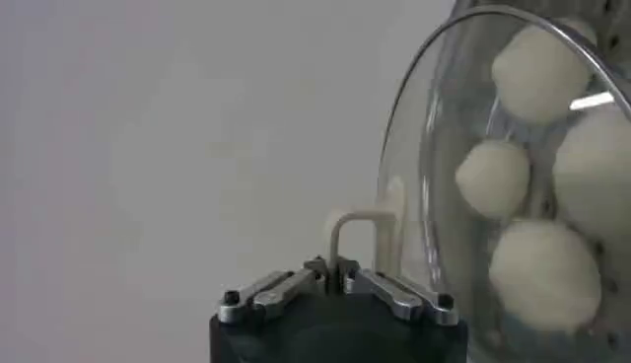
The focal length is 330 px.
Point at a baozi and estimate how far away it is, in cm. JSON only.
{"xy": [495, 178], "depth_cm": 28.5}
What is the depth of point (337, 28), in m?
0.534
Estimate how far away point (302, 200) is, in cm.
54.9
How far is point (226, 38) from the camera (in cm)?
53.6
